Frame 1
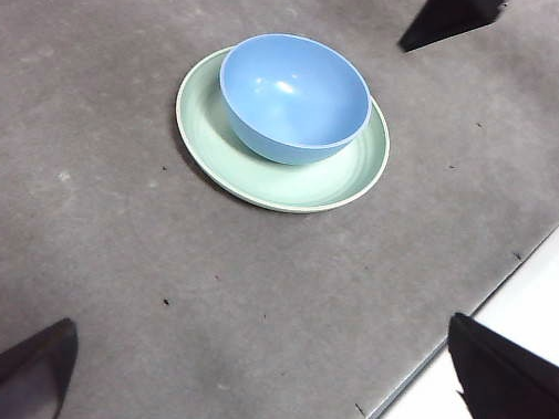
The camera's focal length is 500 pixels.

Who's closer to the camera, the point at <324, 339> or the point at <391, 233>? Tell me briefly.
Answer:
It's the point at <324, 339>.
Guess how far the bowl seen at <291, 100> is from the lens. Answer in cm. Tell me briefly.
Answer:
49.5 centimeters from the camera.
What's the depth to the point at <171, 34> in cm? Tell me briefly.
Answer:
The point at <171, 34> sits about 52.6 centimeters away.
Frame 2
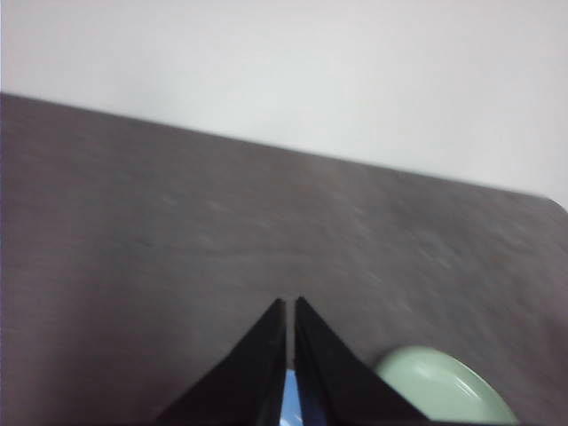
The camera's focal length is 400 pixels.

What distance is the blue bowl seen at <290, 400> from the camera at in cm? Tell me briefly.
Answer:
Around 41.2 centimeters.
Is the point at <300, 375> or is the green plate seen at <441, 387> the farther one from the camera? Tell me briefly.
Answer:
That would be the green plate seen at <441, 387>.
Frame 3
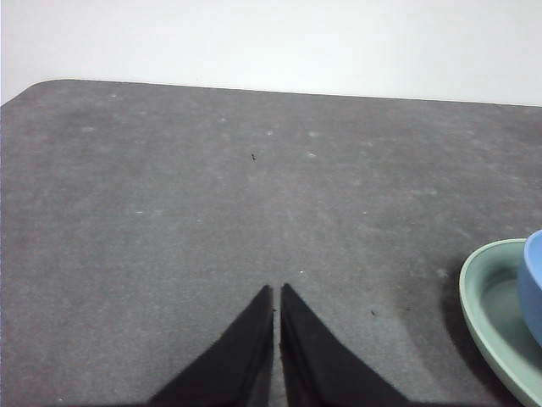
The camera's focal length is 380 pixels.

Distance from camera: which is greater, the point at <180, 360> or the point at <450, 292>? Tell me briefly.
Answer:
The point at <450, 292> sits farther back.
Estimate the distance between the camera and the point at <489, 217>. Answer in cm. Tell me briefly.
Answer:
The point at <489, 217> sits about 41.1 centimeters away.
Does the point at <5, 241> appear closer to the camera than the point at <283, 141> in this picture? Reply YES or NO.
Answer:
YES
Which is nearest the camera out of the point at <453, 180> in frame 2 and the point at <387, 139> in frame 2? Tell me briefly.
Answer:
The point at <387, 139> in frame 2 is closer.
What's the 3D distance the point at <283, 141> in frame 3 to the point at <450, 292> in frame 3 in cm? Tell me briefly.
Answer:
Somewhere around 30.4 centimeters.
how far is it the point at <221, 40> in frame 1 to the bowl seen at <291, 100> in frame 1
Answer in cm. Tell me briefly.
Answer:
approx 11.4 centimeters
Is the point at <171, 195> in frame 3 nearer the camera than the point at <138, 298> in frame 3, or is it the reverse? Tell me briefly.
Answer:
The point at <138, 298> in frame 3 is nearer the lens.
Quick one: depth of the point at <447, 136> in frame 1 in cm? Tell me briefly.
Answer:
Somewhere near 53.9 centimeters.
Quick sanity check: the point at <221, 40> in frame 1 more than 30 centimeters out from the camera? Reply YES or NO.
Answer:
YES
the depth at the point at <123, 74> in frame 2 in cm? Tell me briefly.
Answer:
Its depth is about 64.2 centimeters.
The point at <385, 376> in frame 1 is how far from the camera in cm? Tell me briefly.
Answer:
Estimated at 37.8 centimeters.
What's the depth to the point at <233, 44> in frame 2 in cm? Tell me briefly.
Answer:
That's 64.5 centimeters.
